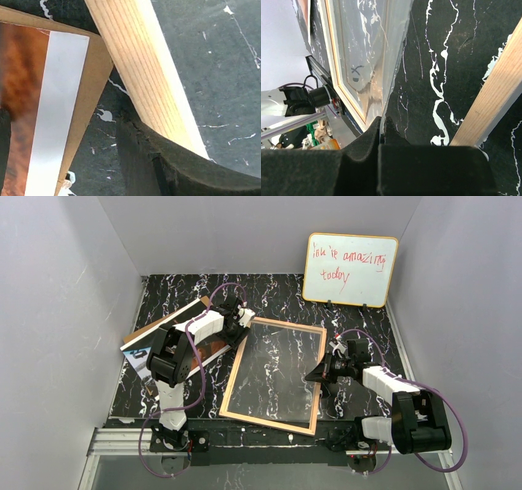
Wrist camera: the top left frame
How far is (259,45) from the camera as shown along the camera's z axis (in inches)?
5.48

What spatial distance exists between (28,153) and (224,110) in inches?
3.84

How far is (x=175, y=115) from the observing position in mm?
145

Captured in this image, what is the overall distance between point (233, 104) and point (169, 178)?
0.285 ft

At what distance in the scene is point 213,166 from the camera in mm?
90

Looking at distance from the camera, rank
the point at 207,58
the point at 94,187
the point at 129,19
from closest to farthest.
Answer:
the point at 129,19 → the point at 207,58 → the point at 94,187

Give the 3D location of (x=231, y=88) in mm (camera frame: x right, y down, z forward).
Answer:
(43, -5, 150)

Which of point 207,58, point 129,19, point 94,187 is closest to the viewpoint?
point 129,19

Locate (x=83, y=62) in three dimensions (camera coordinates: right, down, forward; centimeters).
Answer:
(-2.0, -1.5, 13.2)

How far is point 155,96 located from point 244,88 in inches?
1.63

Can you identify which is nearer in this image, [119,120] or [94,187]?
[119,120]

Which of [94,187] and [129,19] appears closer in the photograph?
[129,19]

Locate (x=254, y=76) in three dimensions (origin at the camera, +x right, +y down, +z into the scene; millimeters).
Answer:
(52, -10, 148)

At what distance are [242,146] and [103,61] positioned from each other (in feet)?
0.279

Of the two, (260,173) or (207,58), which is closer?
(207,58)

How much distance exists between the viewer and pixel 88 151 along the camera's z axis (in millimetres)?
165

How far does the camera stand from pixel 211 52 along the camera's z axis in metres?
0.138

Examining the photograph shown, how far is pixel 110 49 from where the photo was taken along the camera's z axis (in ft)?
0.405

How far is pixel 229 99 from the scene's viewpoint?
0.503 ft

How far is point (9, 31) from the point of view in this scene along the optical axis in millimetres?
120

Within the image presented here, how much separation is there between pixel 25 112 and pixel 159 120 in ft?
0.202

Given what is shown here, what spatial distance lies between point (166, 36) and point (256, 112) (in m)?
0.060

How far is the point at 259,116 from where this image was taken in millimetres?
161
